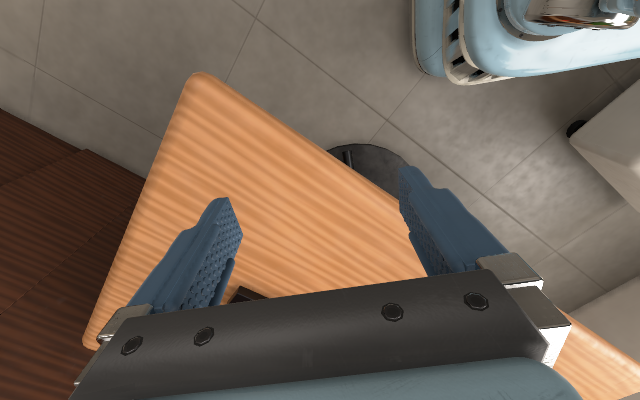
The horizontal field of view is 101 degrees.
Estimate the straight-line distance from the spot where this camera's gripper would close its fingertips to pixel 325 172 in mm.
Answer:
236

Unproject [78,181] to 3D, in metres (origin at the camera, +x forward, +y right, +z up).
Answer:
(1.008, -0.918, 0.070)

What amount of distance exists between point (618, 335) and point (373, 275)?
1907 millimetres

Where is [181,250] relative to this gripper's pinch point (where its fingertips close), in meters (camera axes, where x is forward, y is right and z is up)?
(-0.044, -0.055, -0.019)

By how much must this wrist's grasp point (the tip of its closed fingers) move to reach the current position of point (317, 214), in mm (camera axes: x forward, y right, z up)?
(268, -1, -21)

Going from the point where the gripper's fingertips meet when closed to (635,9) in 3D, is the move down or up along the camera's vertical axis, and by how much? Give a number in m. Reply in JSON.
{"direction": "up", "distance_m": 0.174}

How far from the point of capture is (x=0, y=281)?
2.225ft

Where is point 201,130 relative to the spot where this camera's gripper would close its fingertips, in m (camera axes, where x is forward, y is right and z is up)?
(0.201, -0.156, 0.095)

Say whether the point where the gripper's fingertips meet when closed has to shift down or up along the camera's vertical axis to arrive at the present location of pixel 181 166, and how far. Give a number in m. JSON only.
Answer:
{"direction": "up", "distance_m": 0.050}

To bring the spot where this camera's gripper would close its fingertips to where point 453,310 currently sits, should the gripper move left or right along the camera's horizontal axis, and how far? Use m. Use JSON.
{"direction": "right", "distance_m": 0.031}

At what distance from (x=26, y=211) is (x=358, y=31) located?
1.225 metres

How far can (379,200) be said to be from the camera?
1.353 feet

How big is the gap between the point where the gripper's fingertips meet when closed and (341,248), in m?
0.316

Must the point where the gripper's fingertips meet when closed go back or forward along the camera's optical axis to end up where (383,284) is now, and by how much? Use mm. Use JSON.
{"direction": "back", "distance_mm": 89}

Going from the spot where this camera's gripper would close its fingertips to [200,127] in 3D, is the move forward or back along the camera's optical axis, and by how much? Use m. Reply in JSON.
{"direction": "forward", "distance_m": 0.199}

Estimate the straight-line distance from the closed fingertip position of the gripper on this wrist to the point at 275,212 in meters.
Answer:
0.276

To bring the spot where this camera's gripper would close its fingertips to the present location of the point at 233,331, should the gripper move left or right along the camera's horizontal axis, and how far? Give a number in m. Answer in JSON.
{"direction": "left", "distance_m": 0.017}

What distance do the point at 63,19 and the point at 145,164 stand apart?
545 mm

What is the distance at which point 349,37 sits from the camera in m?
0.930

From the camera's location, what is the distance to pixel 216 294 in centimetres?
11.7
